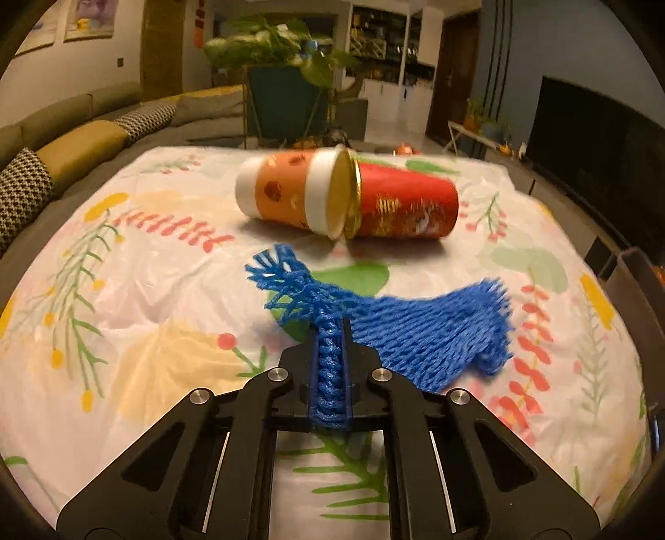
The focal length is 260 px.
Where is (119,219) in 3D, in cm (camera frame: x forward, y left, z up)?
(16.4, 18.7, 4.1)

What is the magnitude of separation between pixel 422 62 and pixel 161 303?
180.67 inches

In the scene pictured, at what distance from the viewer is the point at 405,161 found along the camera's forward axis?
13.43 inches

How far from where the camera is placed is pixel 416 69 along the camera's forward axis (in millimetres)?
3115

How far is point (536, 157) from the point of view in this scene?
1403 millimetres

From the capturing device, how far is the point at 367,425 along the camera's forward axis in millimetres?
65

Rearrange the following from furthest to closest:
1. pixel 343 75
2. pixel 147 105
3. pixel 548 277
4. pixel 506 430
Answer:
pixel 343 75, pixel 147 105, pixel 548 277, pixel 506 430

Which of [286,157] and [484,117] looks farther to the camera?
[484,117]

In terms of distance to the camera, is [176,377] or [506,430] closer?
[506,430]

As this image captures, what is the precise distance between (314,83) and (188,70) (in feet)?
11.282

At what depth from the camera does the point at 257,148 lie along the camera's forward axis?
17.45 inches

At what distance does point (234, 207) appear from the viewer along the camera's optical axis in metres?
0.204

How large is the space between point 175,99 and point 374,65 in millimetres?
3532

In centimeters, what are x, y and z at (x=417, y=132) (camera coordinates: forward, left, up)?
(356.1, -140.8, 218.8)

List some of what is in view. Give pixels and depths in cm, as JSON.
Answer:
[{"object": "red paper cup", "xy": [405, 206], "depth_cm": 15.9}, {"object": "floral plastic tablecloth", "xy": [166, 291], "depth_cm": 12.4}]

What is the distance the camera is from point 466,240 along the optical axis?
0.189 meters

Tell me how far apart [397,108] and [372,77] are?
2.391 ft

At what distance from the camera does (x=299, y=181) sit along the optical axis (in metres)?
0.154
